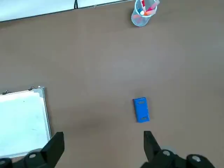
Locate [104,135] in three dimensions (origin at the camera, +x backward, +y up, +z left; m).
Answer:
(-0.633, -0.239, 0.039)

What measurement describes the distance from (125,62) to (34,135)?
0.541 metres

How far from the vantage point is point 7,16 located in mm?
615

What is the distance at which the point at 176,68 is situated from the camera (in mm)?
632

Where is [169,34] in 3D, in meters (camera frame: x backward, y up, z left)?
(-0.629, 0.233, -0.268)

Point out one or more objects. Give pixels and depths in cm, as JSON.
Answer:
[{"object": "eraser", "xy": [141, 109], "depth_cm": 60.2}]

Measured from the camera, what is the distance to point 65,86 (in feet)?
2.057

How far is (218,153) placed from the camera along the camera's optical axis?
64.2 centimetres

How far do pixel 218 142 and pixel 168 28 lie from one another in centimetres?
59.0

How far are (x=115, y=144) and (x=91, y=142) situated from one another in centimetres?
11.4

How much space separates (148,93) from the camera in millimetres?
633

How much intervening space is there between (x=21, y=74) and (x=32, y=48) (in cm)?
12.9

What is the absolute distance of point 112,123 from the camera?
2.077ft

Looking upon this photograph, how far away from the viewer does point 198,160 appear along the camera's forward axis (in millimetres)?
86

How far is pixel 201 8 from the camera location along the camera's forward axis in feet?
2.062
